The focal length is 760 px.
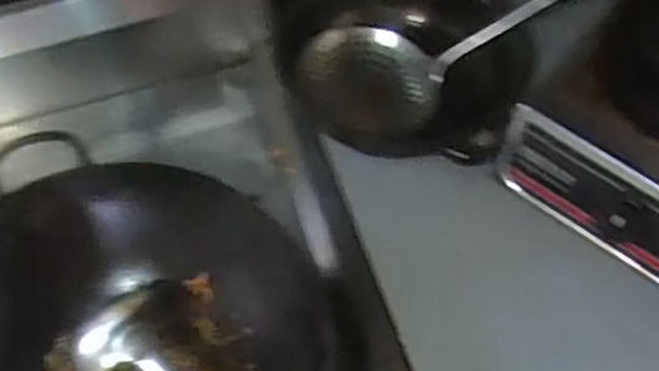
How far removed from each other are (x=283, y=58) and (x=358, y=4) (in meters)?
0.113

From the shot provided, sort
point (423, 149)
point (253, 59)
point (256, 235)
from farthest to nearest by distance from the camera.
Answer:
1. point (253, 59)
2. point (423, 149)
3. point (256, 235)

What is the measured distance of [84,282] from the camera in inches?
28.86

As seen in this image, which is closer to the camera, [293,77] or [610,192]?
[610,192]

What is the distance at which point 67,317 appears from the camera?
2.436ft

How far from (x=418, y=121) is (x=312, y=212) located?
16.4cm

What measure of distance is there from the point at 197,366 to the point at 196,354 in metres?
0.013

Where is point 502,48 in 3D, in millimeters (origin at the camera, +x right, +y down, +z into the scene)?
(197, -151, 888)

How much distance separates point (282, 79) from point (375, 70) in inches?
4.30

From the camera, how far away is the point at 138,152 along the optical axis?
0.963m

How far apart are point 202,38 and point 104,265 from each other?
37.4 cm

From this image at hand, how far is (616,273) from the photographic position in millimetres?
791

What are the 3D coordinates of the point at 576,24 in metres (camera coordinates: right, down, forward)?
(0.275, -0.176, 0.873)

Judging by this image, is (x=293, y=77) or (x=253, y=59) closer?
(x=293, y=77)

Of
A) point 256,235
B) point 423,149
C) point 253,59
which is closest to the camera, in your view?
point 256,235

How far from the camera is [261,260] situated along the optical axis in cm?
73.8

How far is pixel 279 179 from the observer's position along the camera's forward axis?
901mm

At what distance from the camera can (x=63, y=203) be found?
2.310 feet

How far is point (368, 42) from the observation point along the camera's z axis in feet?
3.018

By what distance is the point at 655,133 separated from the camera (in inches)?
31.52

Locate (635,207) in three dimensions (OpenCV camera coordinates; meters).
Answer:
(0.308, 0.023, 0.762)

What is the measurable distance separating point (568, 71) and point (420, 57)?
177mm
